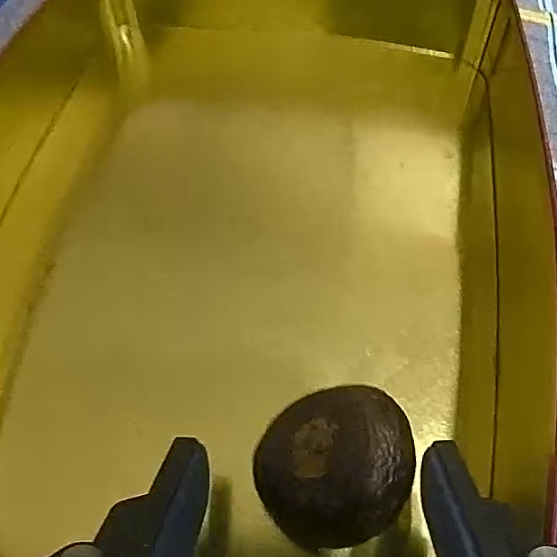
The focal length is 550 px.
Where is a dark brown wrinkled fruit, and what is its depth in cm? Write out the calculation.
Location: (336, 460)
Endpoints: (319, 391), (350, 546)
Apparent span = √((350 - 319)² + (546 - 391)²) = 158 px
Real span ≈ 3.8 cm
Distance = focal length · real span / apparent span = 550 · 3.8 / 158 = 13.2 cm
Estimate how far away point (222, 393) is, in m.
0.155
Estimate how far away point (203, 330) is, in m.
0.163
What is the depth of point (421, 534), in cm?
13.8
